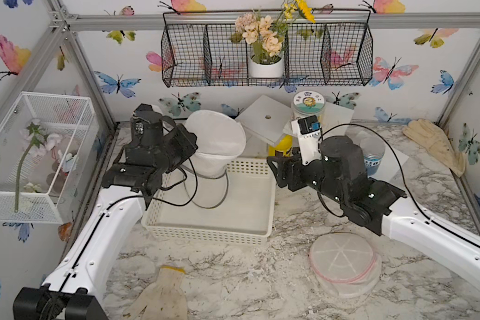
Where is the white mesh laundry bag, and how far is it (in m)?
(348, 265), 0.847 m
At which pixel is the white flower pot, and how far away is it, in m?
(274, 69), 0.929 m
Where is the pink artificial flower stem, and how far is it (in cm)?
(34, 137), 76.0 cm
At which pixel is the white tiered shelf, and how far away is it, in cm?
(249, 119), 105.5 cm
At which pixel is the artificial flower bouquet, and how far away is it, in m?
(264, 35), 0.825 m
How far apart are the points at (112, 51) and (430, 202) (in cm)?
105.4
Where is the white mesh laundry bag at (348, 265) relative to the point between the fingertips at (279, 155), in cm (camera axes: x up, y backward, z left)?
-26.8, -6.6, -17.3
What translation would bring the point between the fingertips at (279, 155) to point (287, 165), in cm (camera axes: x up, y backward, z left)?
-2.1, 8.9, -1.3
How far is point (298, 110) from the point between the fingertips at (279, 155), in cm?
13.2
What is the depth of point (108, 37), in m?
1.013
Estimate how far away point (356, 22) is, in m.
0.937
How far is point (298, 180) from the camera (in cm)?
69.9
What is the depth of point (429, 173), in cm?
110.0
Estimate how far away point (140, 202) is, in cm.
55.4
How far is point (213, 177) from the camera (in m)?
0.857
